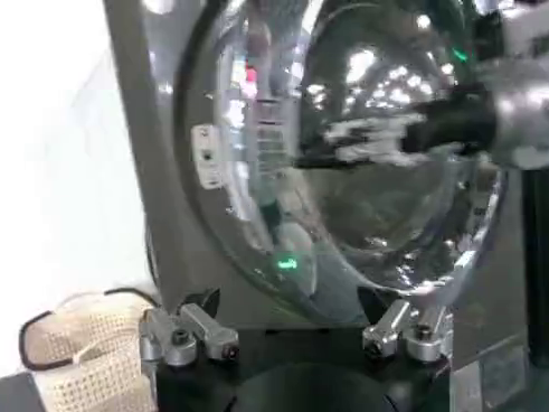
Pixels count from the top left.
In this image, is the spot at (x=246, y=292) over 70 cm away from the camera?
no
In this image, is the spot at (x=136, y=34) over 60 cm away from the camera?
no
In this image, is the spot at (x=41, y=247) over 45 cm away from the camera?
yes
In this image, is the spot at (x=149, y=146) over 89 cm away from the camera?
no
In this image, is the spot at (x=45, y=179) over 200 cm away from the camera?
no
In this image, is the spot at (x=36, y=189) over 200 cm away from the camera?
no
